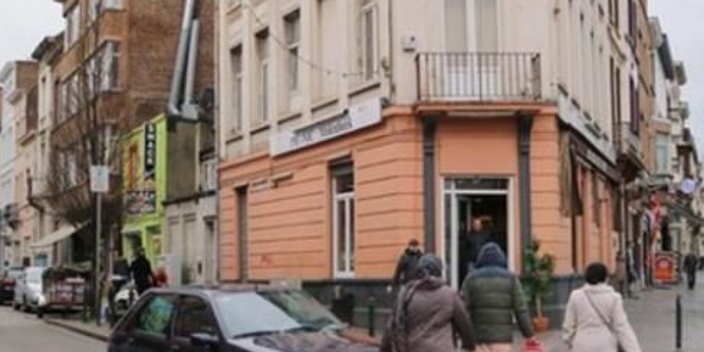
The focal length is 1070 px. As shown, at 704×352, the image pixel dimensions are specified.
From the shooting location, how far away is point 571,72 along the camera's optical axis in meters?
24.8

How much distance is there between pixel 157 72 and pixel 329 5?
2035 cm

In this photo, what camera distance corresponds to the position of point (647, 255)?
166ft

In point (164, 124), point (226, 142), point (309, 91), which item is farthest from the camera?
point (164, 124)

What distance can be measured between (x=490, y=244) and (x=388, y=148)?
1001cm

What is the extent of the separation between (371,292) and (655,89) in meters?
46.1

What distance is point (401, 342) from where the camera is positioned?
954cm

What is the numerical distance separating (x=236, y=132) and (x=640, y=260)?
77.2 ft

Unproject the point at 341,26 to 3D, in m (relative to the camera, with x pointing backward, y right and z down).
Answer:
(-23.93, -0.24, -3.32)

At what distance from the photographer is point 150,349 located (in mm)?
11711

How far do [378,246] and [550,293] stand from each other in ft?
11.9

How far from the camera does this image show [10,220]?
72.0m

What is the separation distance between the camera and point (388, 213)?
2176 cm

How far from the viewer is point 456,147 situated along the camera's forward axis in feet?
70.3

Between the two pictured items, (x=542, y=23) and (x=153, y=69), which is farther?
(x=153, y=69)

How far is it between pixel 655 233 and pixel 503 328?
46176 millimetres

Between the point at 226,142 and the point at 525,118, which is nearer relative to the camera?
the point at 525,118

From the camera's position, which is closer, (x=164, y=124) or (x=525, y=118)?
(x=525, y=118)

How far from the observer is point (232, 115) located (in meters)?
30.4

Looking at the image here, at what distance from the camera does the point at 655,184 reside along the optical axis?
49516 millimetres

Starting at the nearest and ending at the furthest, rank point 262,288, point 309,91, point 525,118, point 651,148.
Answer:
point 262,288 → point 525,118 → point 309,91 → point 651,148

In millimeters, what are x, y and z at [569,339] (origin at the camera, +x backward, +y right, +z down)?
(-10409, 2121, 1596)

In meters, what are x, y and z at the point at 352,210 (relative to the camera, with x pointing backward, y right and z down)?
(-23.68, 0.02, 0.76)
